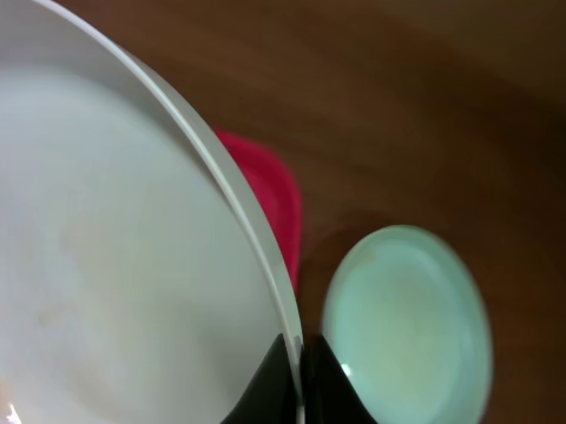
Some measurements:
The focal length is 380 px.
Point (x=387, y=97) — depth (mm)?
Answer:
429
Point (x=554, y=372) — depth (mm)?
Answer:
424
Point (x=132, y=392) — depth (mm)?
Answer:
137
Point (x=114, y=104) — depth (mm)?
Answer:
114
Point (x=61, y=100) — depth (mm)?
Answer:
122
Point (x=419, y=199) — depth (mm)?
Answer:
401
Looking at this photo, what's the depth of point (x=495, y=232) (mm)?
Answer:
449
